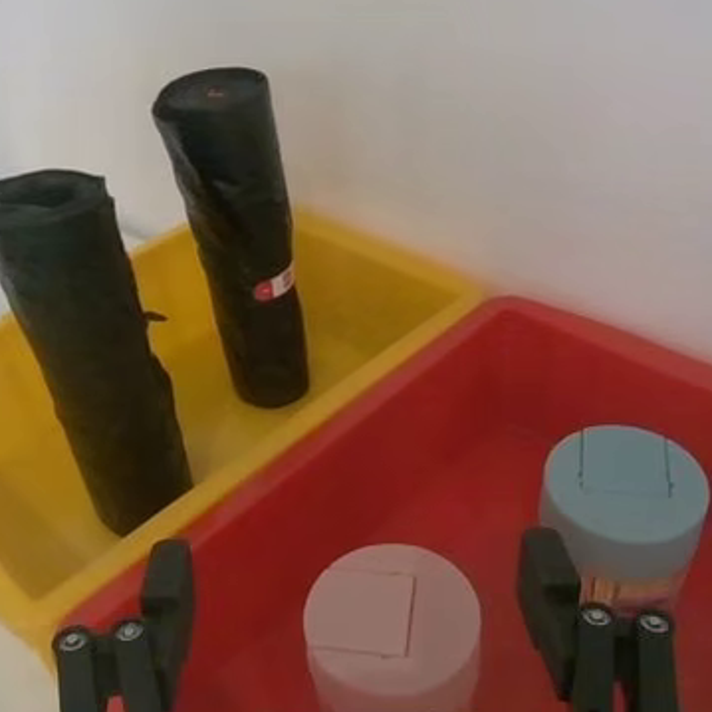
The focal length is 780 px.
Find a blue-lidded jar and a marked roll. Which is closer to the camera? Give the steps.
Blue-lidded jar: pixel (621, 508), depth ≈ 23.3 cm
Marked roll: pixel (231, 209), depth ≈ 33.0 cm
Compare the depths: 23.3 < 33.0
Closer to the camera: blue-lidded jar
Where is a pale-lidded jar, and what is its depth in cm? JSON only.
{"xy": [389, 631], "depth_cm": 20.9}
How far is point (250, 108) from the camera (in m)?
0.311
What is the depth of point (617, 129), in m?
0.295
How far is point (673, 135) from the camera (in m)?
0.282
